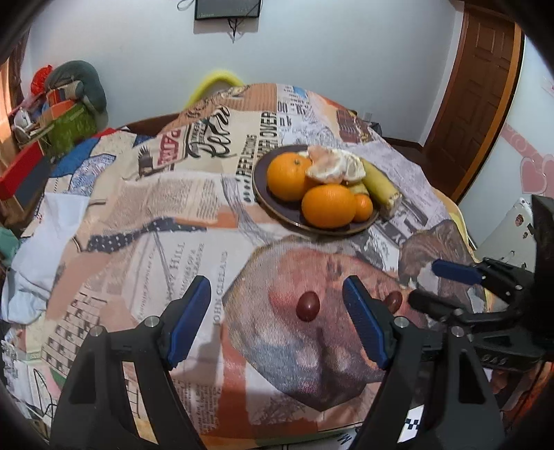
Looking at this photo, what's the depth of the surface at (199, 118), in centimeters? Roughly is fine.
Roughly 55 cm.
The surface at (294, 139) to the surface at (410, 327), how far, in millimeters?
Roughly 451 mm.
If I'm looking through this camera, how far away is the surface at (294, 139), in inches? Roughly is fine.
Roughly 18 in.
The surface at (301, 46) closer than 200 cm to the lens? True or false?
True.
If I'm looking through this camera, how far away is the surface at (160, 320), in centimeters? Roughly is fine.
Roughly 7 cm.
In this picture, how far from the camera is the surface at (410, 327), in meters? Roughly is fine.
Roughly 0.06 m.
